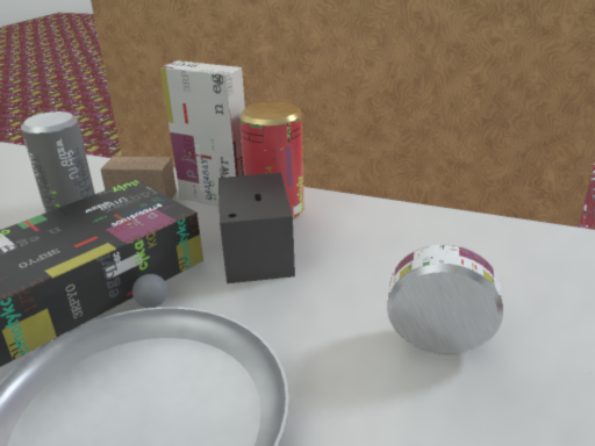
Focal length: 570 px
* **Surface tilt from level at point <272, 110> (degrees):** 0
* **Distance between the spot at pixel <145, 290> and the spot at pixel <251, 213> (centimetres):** 11.6
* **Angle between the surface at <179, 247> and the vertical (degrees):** 0
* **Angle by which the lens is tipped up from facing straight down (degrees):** 60
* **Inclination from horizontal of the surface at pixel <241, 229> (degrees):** 90
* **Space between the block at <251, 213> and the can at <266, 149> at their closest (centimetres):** 0.4
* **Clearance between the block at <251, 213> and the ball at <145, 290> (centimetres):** 5.5
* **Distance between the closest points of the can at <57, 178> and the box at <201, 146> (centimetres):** 10.1
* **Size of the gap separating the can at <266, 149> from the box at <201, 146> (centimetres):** 0.6
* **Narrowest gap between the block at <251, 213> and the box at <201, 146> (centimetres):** 4.5
